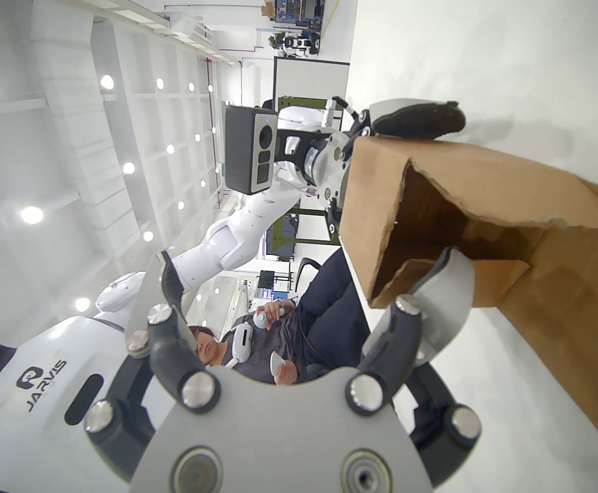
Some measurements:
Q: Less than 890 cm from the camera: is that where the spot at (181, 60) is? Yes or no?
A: yes
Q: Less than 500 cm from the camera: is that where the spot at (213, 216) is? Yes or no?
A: no
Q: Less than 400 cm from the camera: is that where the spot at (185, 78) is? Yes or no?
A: no
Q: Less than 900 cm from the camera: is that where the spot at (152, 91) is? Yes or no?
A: yes
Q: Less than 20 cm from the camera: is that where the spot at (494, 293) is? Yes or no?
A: yes
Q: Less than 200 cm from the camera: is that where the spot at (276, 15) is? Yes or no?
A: no
